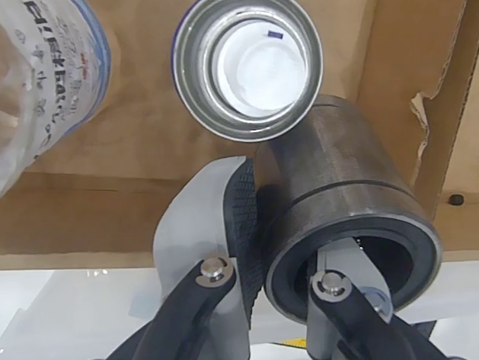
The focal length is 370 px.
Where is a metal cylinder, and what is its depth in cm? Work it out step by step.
Pixel: (329, 180)
Endpoints: (264, 262), (400, 177)
Span in pixels = sqrt((400 - 264)^2 + (262 - 177)^2) = 160 px
Real span: about 5.0 cm
Distance from the camera = focal length * real span / span in pixels = 370 * 5.0 / 160 = 11.6 cm
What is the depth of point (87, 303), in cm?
15.1
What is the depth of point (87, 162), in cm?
19.1
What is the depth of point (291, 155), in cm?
12.6
